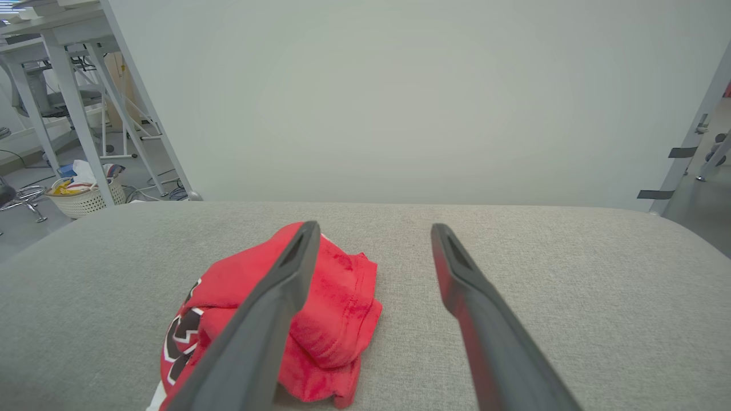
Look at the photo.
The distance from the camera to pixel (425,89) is 54.5 centimetres.
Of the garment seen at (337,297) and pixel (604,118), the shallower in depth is the garment seen at (337,297).
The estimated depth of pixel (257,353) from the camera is 6.3 centimetres.
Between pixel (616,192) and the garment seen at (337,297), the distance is 65.5 centimetres.
